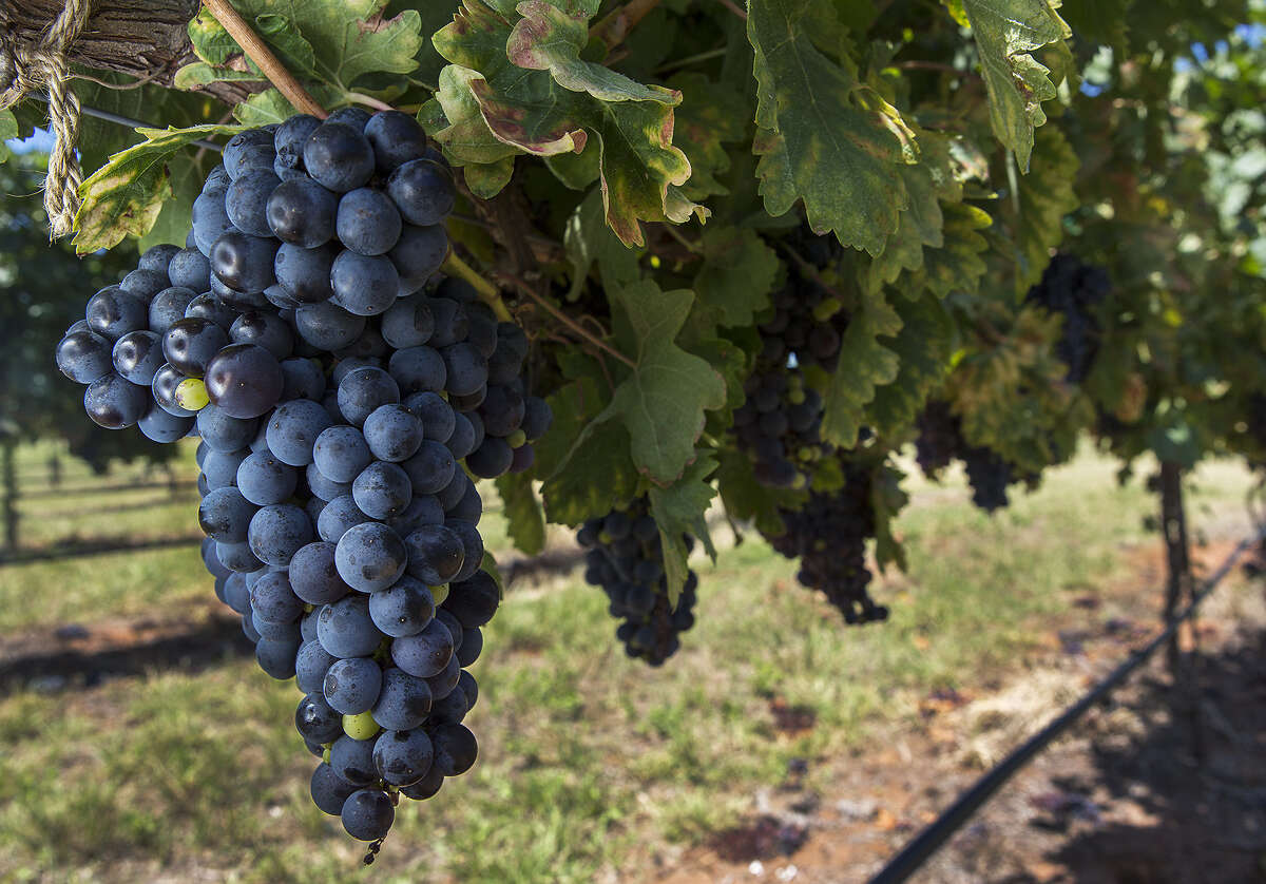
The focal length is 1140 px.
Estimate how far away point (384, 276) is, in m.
0.33
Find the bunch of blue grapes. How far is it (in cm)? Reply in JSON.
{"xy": [330, 434], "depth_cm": 33.0}
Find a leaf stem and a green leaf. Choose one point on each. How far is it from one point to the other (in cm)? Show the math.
Leaf stem: pixel (572, 323), depth: about 47.3 cm
Green leaf: pixel (659, 381), depth: about 47.1 cm
Difference across the image: about 4.4 cm
Depth difference = 47.3 - 47.1 = 0.2 cm
Straight-line distance = sqrt(difference across the image^2 + depth difference^2) = sqrt(4.4^2 + 0.2^2) = 4.4 cm
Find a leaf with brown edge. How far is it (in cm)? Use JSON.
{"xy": [133, 187], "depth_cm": 36.5}
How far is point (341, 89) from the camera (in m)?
0.36
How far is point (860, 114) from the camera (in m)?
0.40
